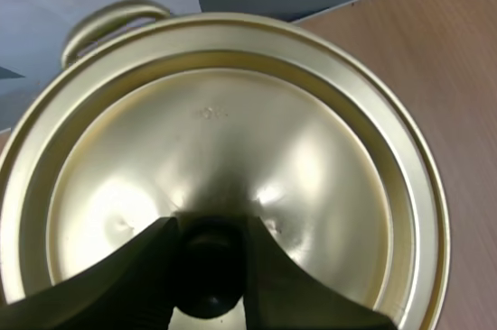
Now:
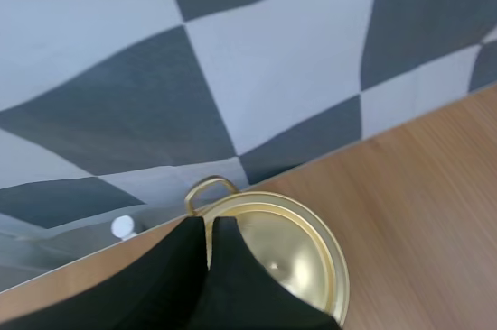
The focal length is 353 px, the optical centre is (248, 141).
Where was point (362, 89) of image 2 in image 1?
out of view
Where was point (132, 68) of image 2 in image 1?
out of view
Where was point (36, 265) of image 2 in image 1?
out of view
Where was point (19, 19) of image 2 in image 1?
out of view
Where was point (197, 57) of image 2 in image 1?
out of view
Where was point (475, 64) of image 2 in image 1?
out of view
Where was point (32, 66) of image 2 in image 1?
out of view
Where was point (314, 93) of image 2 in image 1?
out of view
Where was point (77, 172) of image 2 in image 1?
out of view
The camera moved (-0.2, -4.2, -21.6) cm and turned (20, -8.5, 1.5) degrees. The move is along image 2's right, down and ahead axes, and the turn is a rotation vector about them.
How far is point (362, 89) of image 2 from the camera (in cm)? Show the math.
Same point in image 1: out of view, so can't triangulate
Depth ≈ 38.5 cm
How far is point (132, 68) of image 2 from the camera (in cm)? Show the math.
Same point in image 1: out of view, so can't triangulate
Depth ≈ 27.0 cm
